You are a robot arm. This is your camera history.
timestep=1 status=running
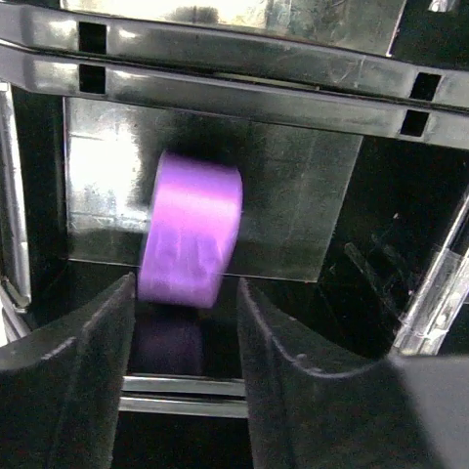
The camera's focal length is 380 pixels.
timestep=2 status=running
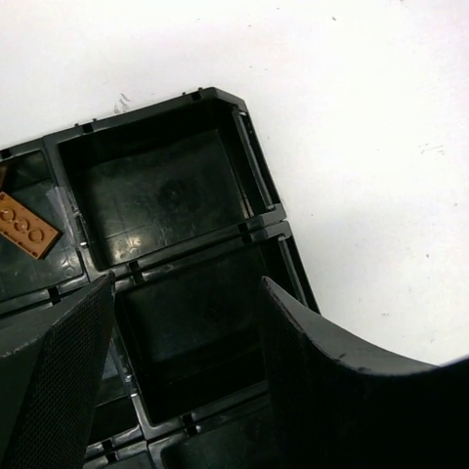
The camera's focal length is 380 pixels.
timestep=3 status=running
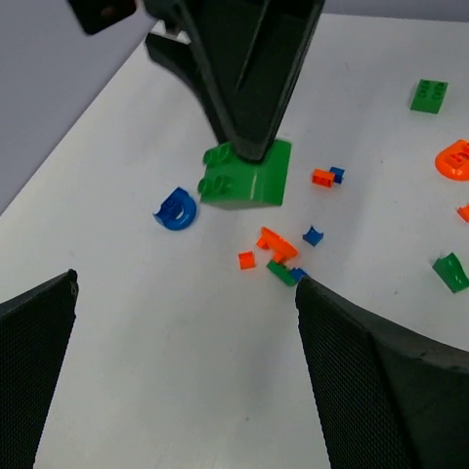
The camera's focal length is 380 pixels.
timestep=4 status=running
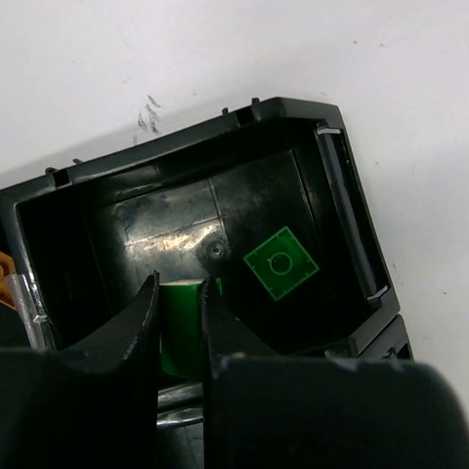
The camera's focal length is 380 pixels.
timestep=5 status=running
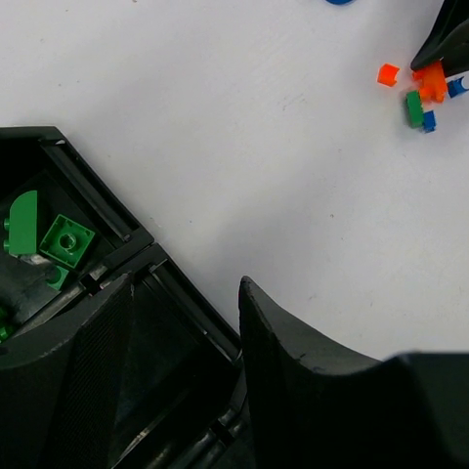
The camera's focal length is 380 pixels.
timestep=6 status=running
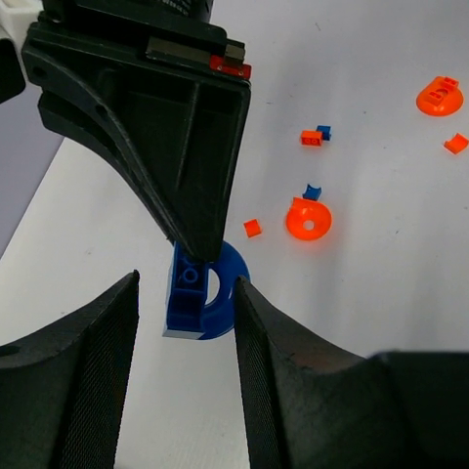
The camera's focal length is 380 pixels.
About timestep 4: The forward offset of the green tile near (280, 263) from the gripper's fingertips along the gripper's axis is five centimetres.
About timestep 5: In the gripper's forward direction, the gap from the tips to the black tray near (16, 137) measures thirteen centimetres.
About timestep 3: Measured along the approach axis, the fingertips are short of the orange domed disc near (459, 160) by twenty-five centimetres.
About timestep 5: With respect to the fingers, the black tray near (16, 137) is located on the left.
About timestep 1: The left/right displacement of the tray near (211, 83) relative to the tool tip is one centimetre right.
